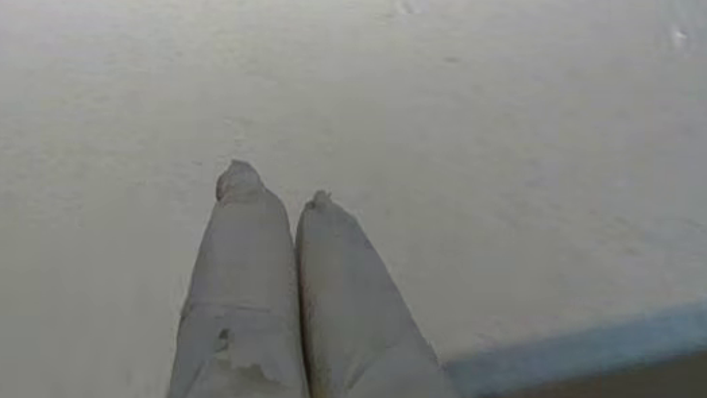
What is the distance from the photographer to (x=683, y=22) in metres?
0.646

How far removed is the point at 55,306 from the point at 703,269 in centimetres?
33.5

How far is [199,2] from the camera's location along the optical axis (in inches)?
26.14

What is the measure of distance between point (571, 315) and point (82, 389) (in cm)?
24.3

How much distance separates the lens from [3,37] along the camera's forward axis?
62.9 cm

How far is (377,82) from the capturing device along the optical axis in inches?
23.11

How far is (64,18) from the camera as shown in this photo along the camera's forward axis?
0.648 metres

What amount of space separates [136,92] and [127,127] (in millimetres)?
38

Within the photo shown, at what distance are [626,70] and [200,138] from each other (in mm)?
278

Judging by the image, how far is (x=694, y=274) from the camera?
0.471 metres

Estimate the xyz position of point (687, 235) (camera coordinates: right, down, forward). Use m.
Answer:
(0.175, 0.021, 0.493)

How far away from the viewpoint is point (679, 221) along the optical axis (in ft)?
1.639

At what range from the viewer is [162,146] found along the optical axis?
537 mm

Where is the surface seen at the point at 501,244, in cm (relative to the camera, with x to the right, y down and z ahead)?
(7.7, 2.6, 48.2)

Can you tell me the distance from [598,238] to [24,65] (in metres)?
0.397

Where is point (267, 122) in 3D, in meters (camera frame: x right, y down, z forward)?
(-0.055, -0.048, 0.556)

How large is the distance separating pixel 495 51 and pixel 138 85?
0.790 feet

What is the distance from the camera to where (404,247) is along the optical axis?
0.477 m
